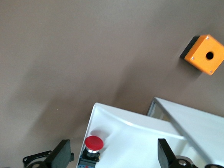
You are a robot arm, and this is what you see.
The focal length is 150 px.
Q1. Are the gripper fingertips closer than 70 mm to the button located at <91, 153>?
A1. No

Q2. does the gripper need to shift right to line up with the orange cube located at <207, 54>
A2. Yes

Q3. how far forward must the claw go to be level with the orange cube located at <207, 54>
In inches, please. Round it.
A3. 9 in

